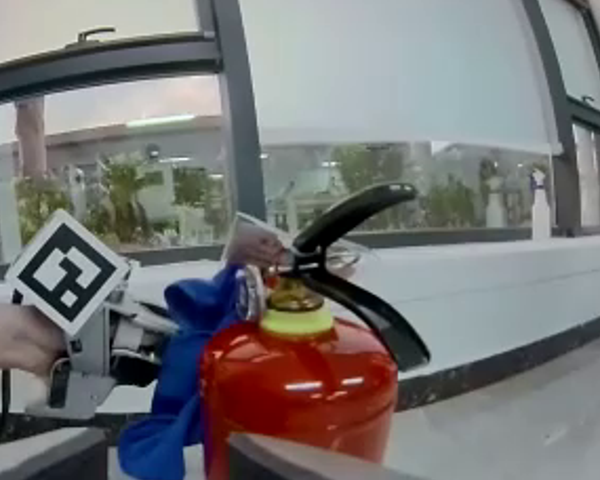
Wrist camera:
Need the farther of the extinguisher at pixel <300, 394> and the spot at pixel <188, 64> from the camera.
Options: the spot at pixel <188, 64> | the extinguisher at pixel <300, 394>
the spot at pixel <188, 64>
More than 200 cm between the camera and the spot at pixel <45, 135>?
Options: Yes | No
No
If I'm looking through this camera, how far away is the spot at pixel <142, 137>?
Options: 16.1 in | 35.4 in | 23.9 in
35.4 in
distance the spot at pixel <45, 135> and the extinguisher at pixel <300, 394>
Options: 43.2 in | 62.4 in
43.2 in
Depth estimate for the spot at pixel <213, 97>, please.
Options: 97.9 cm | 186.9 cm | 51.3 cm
97.9 cm
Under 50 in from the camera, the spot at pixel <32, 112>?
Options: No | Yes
Yes
